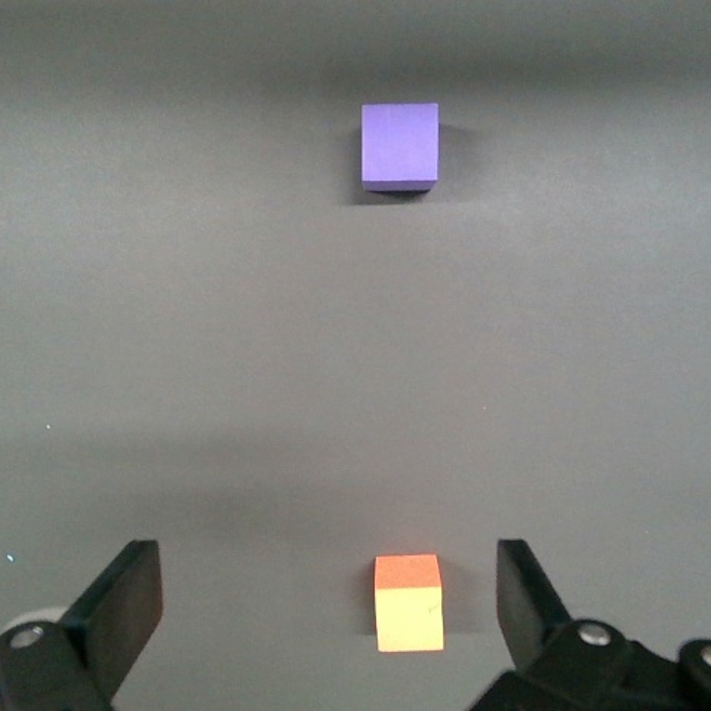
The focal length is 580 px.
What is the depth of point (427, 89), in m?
0.50
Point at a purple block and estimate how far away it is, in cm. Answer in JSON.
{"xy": [400, 144], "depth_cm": 45.8}
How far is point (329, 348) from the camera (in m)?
0.54
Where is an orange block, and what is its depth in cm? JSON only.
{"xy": [409, 602], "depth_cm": 51.0}
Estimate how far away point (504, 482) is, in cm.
55.3
